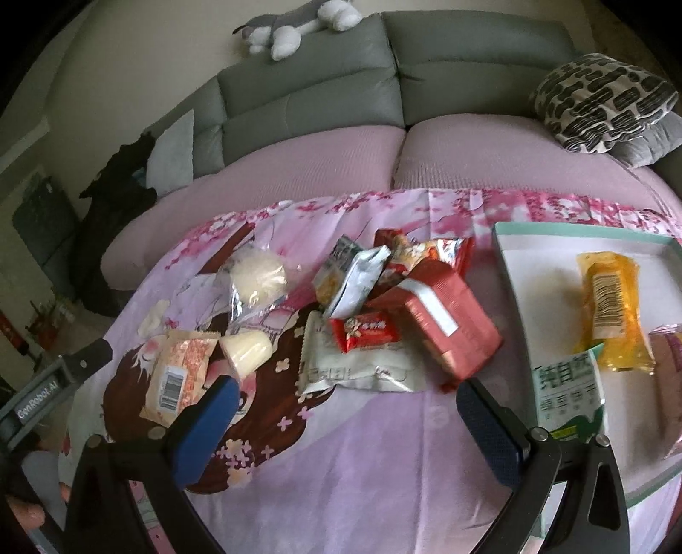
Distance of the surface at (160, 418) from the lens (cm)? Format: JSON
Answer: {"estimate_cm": 16.1}
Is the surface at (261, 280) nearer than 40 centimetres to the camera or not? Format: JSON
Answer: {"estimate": true}
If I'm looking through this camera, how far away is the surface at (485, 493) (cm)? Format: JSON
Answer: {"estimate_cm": 10.0}
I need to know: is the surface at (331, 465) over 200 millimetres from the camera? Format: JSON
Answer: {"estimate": false}
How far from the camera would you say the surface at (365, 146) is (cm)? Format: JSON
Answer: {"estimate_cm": 55.2}
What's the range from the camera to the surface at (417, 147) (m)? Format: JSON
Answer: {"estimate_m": 0.464}
